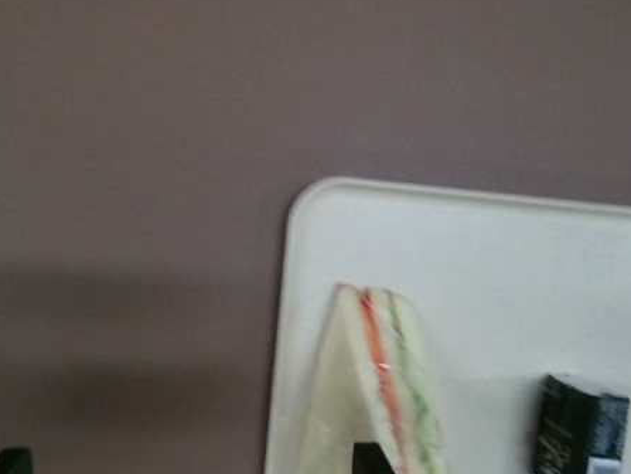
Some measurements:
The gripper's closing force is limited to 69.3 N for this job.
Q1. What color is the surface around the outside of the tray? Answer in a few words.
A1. Plain brownish grey

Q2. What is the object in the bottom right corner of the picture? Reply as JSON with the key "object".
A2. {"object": "small dark package"}

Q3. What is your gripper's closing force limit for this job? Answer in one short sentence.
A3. My closing force limit is 69.3 N.

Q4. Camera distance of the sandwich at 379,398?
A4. 29.7 centimetres

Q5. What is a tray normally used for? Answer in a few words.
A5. Holding or carrying items

